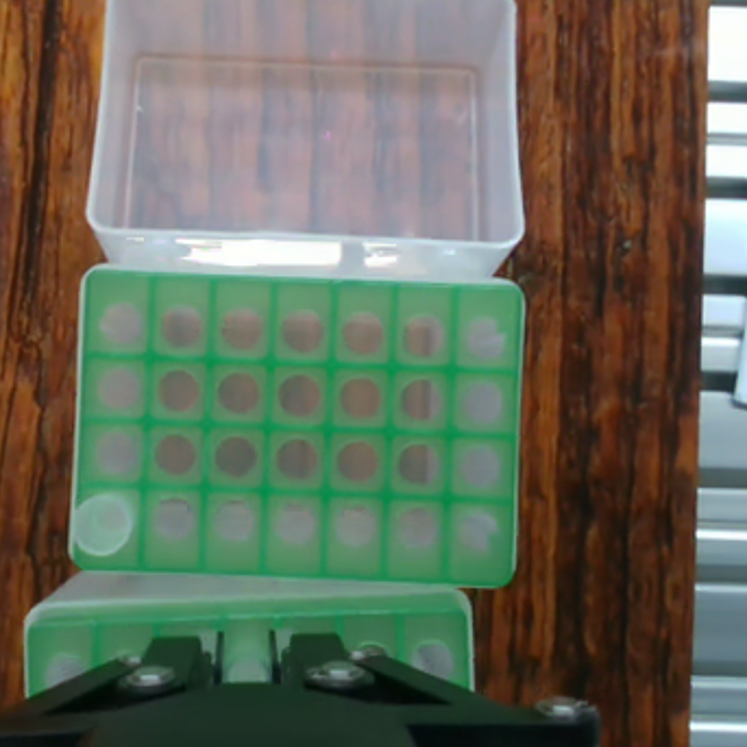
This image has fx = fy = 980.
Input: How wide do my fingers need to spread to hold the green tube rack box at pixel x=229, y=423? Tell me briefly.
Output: About 8.1 centimeters, judging by the image.
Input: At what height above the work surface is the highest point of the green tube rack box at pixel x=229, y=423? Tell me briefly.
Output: It reaches 14.1 centimeters.
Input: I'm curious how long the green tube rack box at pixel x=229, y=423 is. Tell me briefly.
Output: close to 11.9 centimeters
